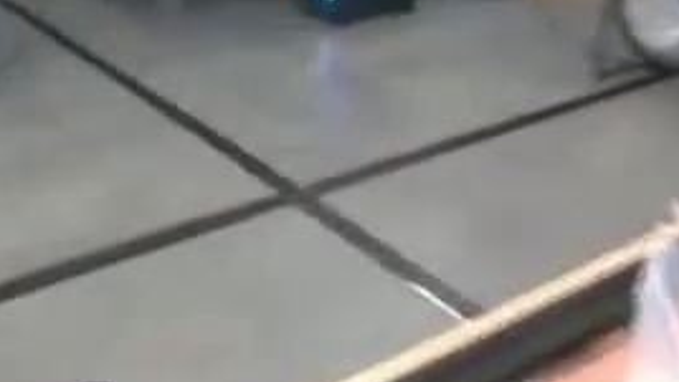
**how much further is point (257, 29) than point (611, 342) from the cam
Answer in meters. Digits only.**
3.2

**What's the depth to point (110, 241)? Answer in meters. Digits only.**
2.0

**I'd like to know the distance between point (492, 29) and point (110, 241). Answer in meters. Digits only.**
2.2

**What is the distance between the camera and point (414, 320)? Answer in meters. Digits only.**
1.8

